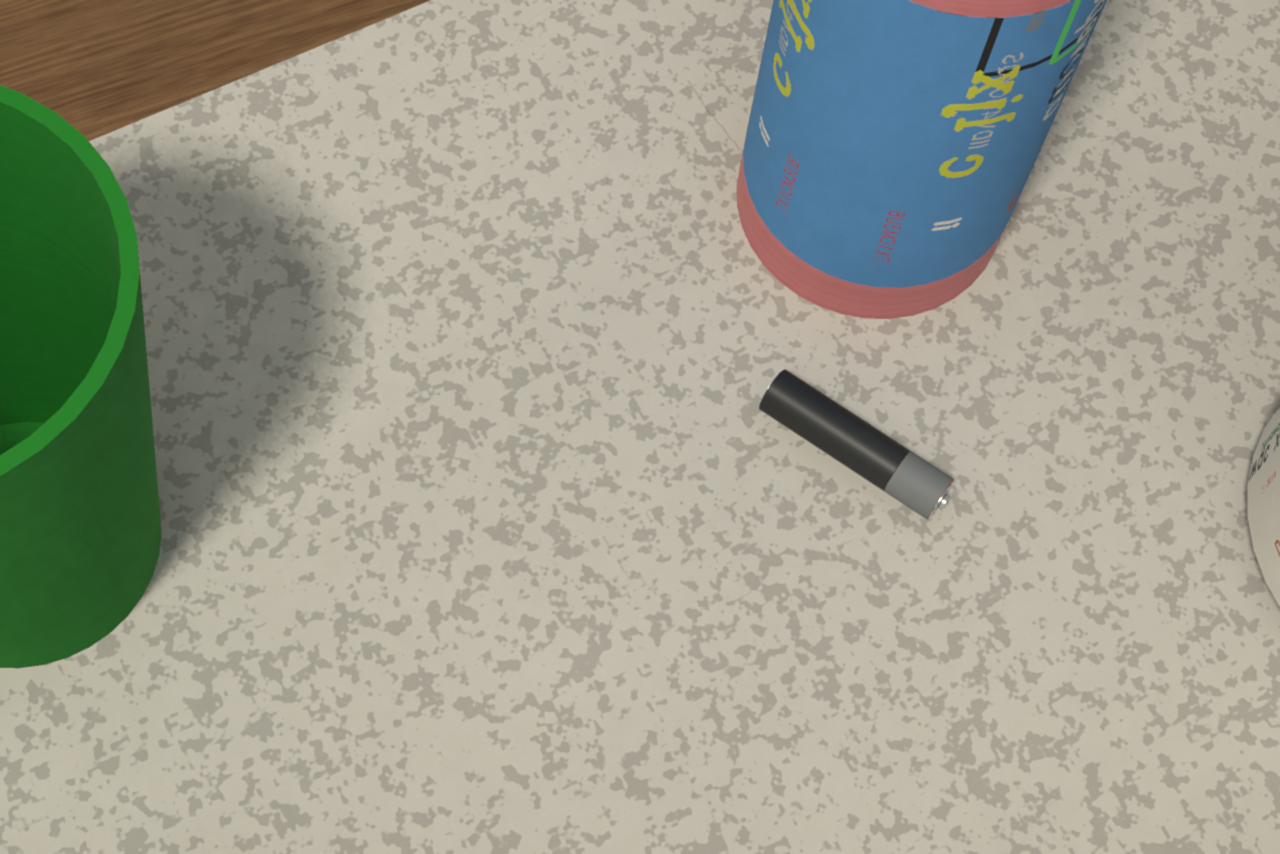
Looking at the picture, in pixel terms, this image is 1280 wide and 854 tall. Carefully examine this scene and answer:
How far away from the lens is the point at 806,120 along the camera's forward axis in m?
0.424

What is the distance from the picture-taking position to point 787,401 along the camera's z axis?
45.7 cm

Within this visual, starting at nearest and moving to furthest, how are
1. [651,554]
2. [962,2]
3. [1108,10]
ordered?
[962,2], [651,554], [1108,10]

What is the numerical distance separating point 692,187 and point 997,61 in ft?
0.380

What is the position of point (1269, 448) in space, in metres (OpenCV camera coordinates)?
(0.133, 0.005, 0.450)

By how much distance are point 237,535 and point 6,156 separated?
0.353 ft

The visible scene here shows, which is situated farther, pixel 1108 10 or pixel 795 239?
pixel 1108 10

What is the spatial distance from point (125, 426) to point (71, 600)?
0.055 meters

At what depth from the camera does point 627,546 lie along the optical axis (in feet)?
1.481

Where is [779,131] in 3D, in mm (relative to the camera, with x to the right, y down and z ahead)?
(29, -61, 438)

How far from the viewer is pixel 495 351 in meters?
0.468

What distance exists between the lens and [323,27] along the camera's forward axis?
1.417 m

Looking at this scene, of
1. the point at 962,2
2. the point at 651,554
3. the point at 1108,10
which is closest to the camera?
the point at 962,2

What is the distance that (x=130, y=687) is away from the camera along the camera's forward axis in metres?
0.432

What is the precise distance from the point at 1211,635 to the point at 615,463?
132 millimetres

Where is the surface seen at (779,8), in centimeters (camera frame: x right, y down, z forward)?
(2.7, -8.2, 41.7)

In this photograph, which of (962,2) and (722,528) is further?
(722,528)

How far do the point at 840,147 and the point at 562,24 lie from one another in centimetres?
10.9

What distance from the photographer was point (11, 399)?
0.441 metres

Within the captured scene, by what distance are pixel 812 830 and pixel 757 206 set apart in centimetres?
13.6

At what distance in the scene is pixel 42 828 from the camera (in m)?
0.419

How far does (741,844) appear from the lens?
16.79 inches
